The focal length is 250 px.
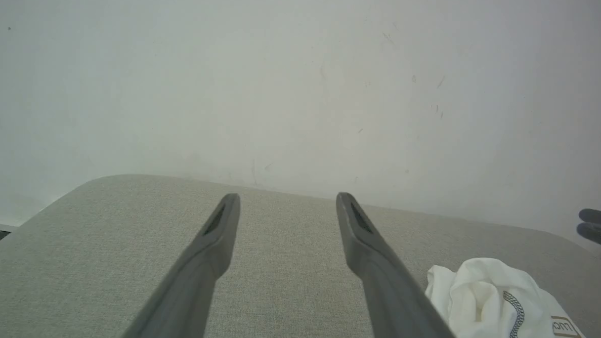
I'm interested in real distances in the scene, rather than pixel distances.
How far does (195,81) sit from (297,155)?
285mm

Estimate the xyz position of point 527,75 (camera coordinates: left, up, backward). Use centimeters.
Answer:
(-51.9, 21.5, -55.1)

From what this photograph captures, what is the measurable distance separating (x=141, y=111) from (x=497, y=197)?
0.963 meters

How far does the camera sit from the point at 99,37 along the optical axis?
1.565ft

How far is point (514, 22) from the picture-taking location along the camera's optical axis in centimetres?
49.5

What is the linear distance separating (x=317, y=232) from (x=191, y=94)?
1.343ft

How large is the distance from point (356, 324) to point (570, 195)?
0.892m

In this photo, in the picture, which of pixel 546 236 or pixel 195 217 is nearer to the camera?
pixel 195 217

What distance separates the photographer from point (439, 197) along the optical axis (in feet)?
2.270

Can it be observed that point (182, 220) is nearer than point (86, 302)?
No

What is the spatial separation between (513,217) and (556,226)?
17.3 centimetres

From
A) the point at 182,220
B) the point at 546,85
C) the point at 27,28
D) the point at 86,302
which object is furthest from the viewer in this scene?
the point at 546,85

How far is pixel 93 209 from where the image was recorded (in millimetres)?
349

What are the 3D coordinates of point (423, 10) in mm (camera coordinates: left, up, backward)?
(-244, 314, -482)

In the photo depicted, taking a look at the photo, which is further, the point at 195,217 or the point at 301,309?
the point at 195,217

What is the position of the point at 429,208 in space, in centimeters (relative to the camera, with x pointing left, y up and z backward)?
(-36.0, -11.2, -70.2)

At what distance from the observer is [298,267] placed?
0.993 ft

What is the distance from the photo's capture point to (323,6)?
472 millimetres

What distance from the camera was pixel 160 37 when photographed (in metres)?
0.485

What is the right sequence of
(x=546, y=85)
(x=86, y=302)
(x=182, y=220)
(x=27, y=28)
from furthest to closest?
(x=546, y=85) → (x=27, y=28) → (x=182, y=220) → (x=86, y=302)

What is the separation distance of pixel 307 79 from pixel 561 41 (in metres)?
0.570

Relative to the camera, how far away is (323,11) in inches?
18.75

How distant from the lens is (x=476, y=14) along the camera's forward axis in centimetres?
48.7
